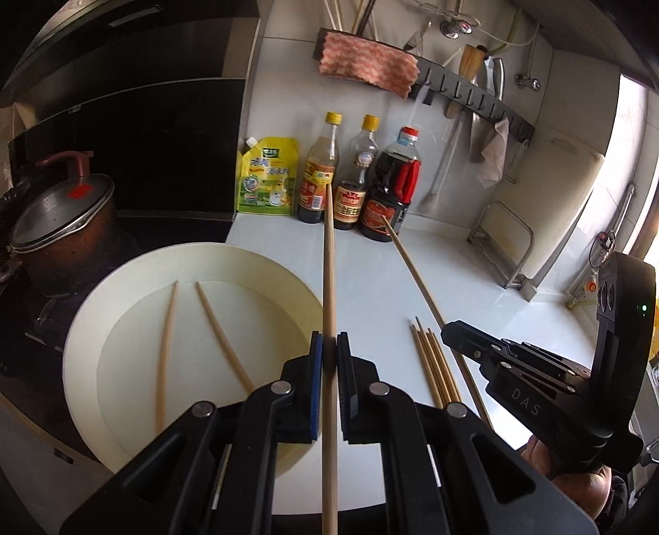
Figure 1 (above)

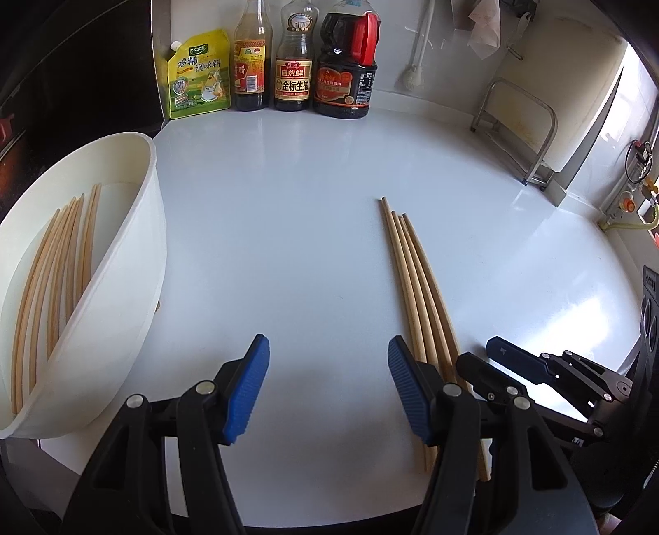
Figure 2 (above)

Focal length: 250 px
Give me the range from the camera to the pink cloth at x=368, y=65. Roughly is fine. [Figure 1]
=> approximately 32 cm
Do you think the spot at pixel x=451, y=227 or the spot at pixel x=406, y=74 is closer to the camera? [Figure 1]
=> the spot at pixel x=406, y=74
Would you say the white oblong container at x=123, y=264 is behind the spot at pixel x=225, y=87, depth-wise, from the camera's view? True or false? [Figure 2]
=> false
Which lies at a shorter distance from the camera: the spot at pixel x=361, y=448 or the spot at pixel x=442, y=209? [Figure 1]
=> the spot at pixel x=361, y=448
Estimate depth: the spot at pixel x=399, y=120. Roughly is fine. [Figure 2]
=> approximately 40 cm
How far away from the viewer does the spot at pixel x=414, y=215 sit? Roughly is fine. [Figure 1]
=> approximately 63 cm
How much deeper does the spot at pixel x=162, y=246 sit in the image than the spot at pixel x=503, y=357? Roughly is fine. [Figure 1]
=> approximately 28 cm
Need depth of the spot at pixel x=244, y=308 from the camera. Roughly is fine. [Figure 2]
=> approximately 16 cm
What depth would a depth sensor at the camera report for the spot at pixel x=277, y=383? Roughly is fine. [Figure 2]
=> approximately 14 cm
